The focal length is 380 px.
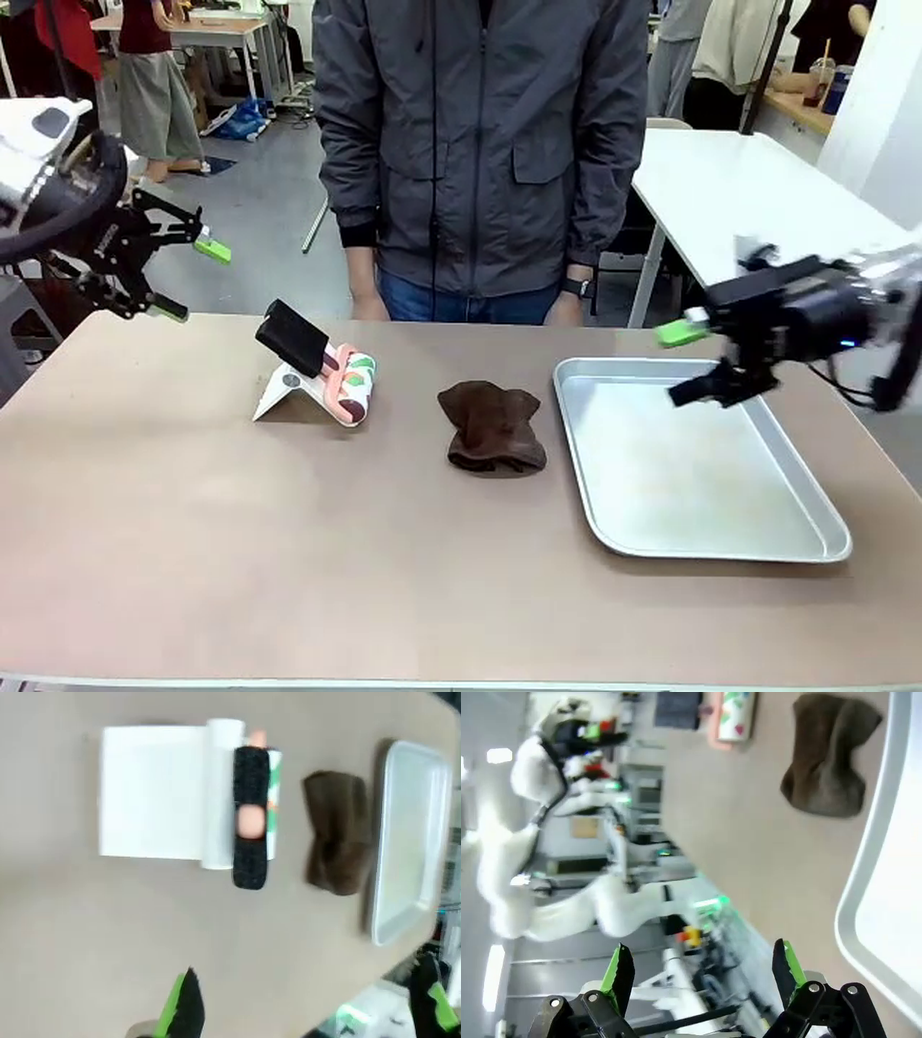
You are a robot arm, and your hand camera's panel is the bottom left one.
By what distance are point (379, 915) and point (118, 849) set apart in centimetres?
51.4

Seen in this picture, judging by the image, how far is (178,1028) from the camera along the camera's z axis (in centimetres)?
10.7

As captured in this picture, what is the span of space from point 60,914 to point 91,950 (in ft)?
0.145

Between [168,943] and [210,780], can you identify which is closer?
[210,780]

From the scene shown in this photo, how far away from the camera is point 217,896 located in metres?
0.397

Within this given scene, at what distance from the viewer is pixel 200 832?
286 mm

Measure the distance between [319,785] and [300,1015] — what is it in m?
0.341

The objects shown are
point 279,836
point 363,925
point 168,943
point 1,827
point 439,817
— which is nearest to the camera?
point 1,827

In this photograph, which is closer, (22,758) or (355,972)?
(22,758)

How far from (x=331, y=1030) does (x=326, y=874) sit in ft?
1.870

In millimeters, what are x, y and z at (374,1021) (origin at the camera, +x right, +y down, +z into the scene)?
(351, 396, 853)

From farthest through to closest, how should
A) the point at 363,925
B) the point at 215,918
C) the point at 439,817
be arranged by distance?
the point at 439,817 → the point at 363,925 → the point at 215,918

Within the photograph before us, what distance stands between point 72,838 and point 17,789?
0.061 m

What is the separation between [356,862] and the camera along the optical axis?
47.8 cm

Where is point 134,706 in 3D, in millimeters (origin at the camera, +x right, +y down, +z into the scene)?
(-84, -133, 297)

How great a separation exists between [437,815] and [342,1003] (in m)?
0.459

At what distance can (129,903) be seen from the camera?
33.1cm

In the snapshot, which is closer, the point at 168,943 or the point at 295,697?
the point at 168,943

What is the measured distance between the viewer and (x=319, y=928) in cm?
53.4

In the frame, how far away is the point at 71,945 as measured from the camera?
0.299m

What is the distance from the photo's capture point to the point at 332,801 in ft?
1.534

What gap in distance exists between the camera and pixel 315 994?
0.562 metres

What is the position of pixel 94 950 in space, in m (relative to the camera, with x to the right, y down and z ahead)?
(-0.120, 0.075, 0.315)
